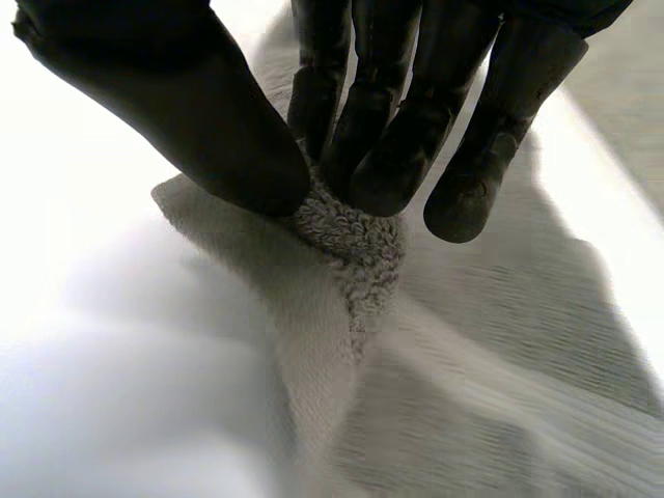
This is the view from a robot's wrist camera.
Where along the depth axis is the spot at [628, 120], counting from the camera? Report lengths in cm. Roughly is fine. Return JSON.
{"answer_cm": 69}
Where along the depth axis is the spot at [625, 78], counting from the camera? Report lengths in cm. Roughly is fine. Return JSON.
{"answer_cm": 70}
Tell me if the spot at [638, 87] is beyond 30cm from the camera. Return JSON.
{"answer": true}
